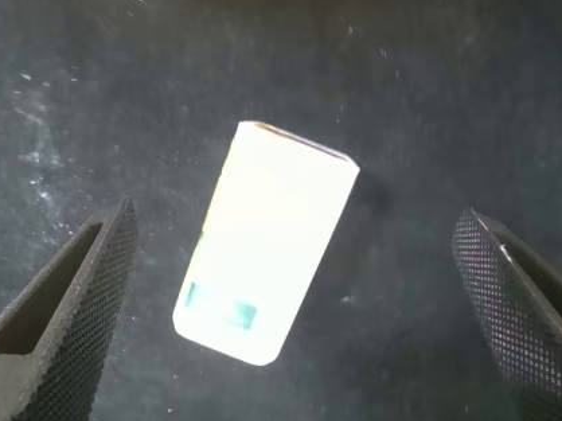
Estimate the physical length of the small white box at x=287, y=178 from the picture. About 80 millimeters.
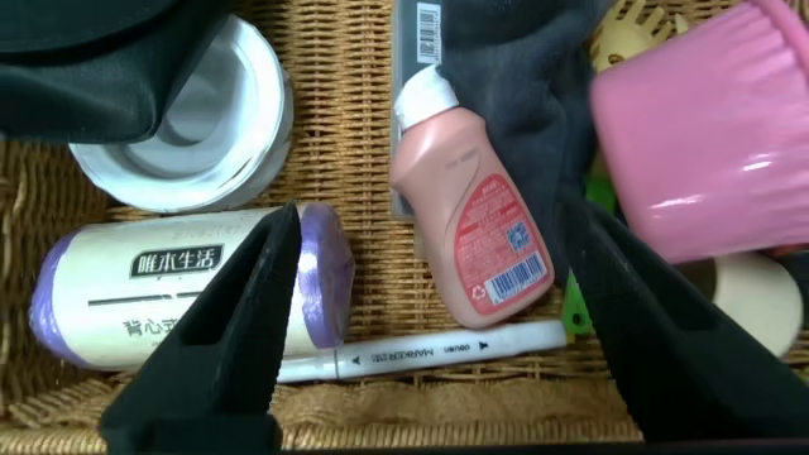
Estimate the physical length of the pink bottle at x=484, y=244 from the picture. About 112 millimeters.
